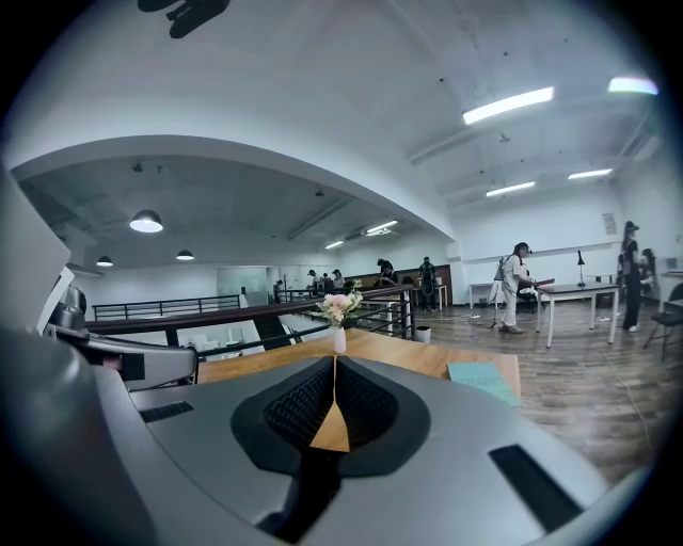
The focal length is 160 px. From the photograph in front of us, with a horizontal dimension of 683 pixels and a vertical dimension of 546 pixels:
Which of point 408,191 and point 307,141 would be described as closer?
point 307,141

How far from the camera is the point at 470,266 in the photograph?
3.86 meters

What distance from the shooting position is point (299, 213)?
4280mm

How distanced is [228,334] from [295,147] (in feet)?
14.31

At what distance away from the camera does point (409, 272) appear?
4.97m

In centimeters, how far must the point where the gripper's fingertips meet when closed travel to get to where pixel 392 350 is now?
72.4

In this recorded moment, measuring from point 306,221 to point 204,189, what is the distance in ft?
9.71

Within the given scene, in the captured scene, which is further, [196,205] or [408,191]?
[196,205]

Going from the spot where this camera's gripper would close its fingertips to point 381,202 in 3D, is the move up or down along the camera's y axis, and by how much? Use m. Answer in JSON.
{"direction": "up", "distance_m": 1.052}

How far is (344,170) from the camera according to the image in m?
1.43

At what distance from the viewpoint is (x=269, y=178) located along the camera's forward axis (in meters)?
2.66

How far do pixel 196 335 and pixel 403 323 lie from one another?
182.19 inches

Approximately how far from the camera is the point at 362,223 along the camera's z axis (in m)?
5.21

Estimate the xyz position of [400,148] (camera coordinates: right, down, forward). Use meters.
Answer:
(1.122, -2.334, 2.333)

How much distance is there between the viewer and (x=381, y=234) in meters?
5.19

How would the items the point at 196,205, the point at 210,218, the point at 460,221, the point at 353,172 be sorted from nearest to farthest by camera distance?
the point at 353,172
the point at 196,205
the point at 210,218
the point at 460,221

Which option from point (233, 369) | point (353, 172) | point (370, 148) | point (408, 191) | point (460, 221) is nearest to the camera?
point (233, 369)

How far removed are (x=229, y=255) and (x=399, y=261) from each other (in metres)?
5.42

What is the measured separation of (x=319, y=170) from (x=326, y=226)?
397.4cm

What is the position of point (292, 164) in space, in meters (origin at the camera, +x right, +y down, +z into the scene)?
(-0.375, -0.935, 1.139)

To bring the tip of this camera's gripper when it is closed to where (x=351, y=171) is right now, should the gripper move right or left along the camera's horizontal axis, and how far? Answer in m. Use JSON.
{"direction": "right", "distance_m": 0.145}

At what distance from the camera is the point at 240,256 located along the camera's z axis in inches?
175.71

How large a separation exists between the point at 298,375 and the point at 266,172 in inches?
131.86

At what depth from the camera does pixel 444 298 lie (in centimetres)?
442.1

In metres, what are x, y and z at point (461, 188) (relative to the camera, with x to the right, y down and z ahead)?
(3.256, -2.380, 3.316)

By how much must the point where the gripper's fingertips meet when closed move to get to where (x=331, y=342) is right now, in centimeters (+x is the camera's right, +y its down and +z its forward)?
(-3.3, 31.4, 76.4)

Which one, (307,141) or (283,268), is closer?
(307,141)
